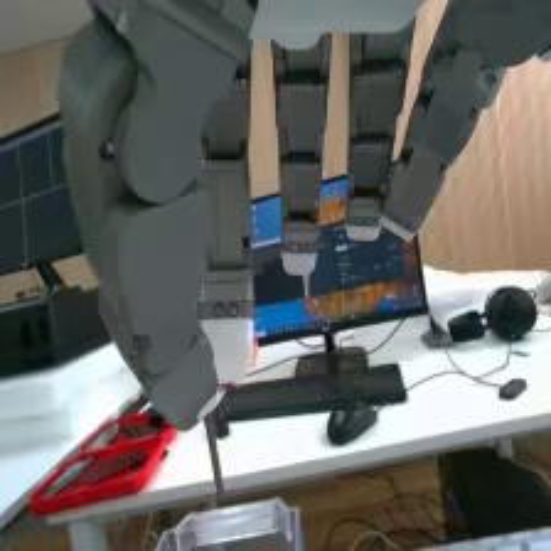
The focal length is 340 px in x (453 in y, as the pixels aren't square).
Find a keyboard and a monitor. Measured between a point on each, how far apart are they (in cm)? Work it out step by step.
Keyboard: at (382, 384), depth ≈ 73.5 cm
Monitor: at (38, 227), depth ≈ 101.0 cm
Difference in the image plane ≈ 99.7 cm
Depth difference = 101.0 - 73.5 = 27.5 cm
Total distance = √(difference in the image plane² + depth difference²) = √(99.7² + 27.5²) = 103.4 cm
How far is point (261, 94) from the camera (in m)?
2.64
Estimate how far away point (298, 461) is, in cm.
56.8
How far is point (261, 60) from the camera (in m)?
2.64
